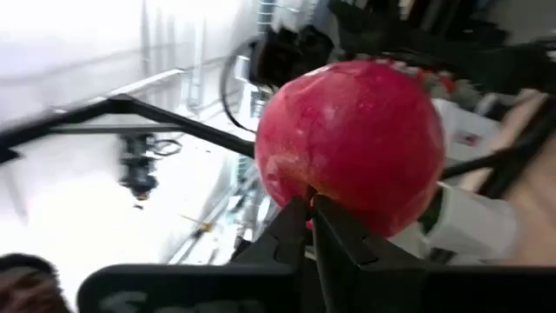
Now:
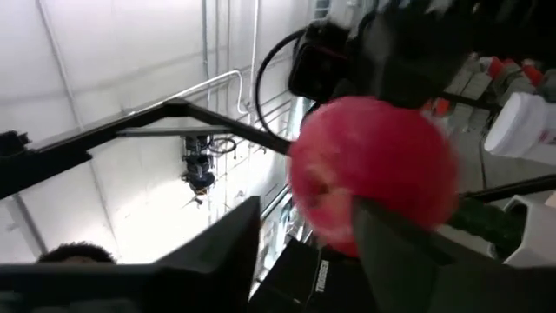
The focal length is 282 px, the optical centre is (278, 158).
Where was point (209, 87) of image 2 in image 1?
[150, 86]
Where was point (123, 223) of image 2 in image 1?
[49, 236]
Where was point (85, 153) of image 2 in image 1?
[10, 150]
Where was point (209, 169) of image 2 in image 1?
[151, 173]
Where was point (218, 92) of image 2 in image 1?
[160, 92]
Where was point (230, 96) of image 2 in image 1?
[173, 96]
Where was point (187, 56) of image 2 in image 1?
[124, 52]
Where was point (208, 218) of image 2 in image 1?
[151, 224]
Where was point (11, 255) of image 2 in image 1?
out of view
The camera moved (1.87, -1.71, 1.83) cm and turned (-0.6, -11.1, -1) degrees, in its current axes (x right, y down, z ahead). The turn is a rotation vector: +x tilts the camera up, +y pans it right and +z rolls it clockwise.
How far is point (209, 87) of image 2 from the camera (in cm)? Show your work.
Same point in image 1: (150, 86)
Lens distortion: small
Corrected for the turn = (150, 86) rotated by (0.6, 11.1, 1) degrees = (212, 86)
Shift in x = 212 - 209 = 3 px, too small to triangulate
Depth by eye ≈ 287.1 cm
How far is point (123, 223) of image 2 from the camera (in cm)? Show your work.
Same point in image 1: (49, 236)
Lens distortion: small
Corrected for the turn = (49, 236) rotated by (0.6, 11.1, 1) degrees = (128, 221)
Shift in x = 128 - 123 = 5 px, too small to triangulate
Depth by eye ≈ 267.4 cm
